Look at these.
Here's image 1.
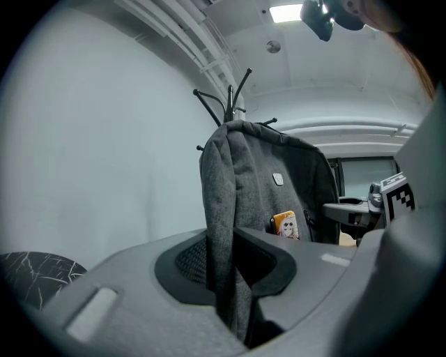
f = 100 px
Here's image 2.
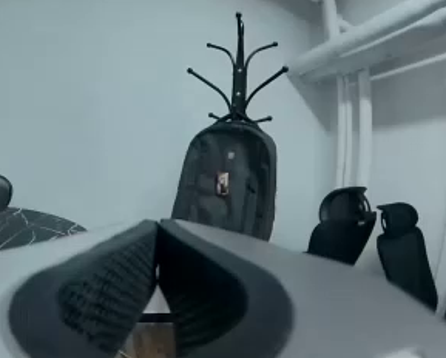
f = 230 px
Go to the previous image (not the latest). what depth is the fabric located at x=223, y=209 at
Close to 0.098 meters.

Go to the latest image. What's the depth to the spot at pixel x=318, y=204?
2.138 meters, roughly.

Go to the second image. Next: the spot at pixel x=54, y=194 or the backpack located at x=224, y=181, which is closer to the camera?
The backpack located at x=224, y=181 sits closer.

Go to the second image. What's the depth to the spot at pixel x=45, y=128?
1.082 meters.

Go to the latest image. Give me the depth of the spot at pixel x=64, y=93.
Roughly 1.095 meters from the viewpoint.

